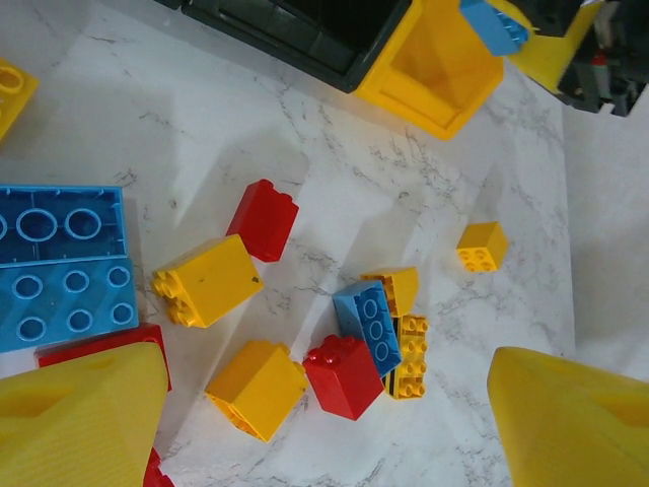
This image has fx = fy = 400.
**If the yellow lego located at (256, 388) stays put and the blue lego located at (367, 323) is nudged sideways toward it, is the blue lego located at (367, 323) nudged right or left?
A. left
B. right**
A

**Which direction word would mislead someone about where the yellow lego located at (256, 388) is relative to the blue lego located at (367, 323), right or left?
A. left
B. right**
B

